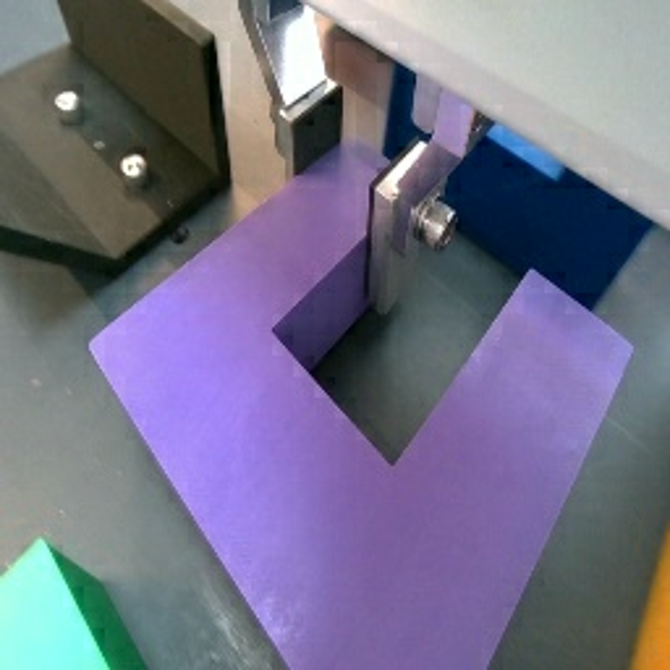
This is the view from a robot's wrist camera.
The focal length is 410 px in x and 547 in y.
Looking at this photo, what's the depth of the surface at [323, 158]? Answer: 153 mm
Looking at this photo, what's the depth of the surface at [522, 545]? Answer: 90 mm
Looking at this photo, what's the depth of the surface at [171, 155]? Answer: 178 mm
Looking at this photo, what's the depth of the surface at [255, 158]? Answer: 190 mm
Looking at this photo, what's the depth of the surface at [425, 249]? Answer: 170 mm
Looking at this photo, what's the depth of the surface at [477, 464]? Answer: 99 mm
